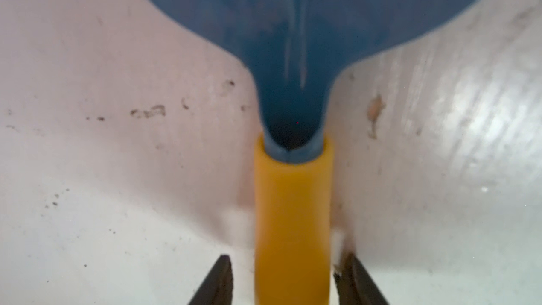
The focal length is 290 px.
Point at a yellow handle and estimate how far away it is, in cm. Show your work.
Pixel: (302, 301)
Edges: (255, 254), (329, 254)
Size in pixels = 329 − 255 = 74 px
Actual size ≈ 1.9 cm
Depth = focal length × actual size / size in pixels = 290 × 1.9 / 74 = 7.4 cm
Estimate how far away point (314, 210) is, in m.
0.066
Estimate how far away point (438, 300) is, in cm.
9.6
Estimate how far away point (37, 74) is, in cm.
8.0
